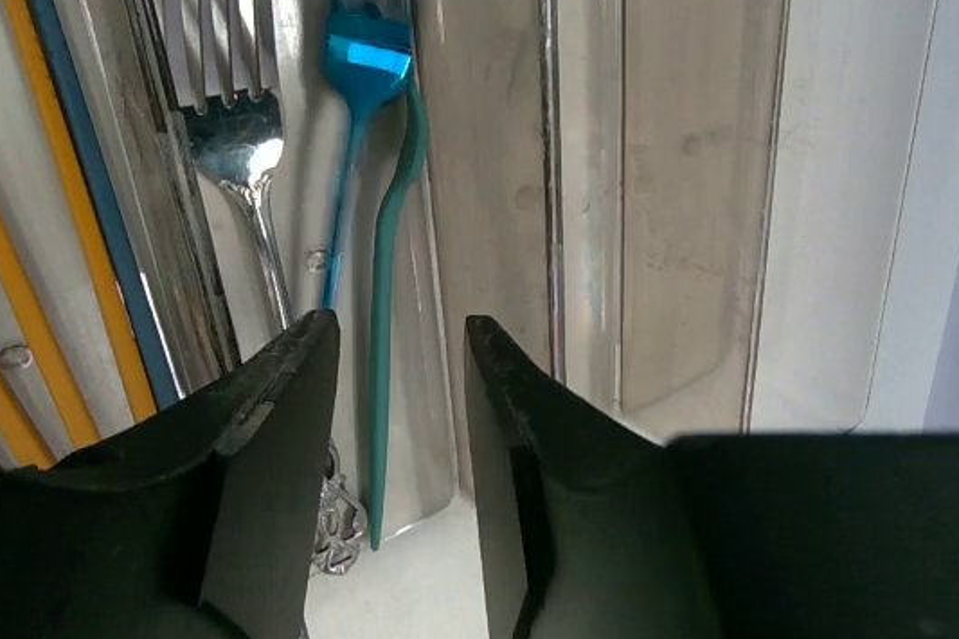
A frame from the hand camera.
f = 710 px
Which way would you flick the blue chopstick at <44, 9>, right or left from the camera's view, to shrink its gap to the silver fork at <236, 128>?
right
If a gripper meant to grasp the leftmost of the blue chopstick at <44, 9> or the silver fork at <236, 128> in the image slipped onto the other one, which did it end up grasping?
the silver fork
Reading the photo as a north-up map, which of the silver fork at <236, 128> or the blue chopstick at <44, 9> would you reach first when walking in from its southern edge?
the silver fork
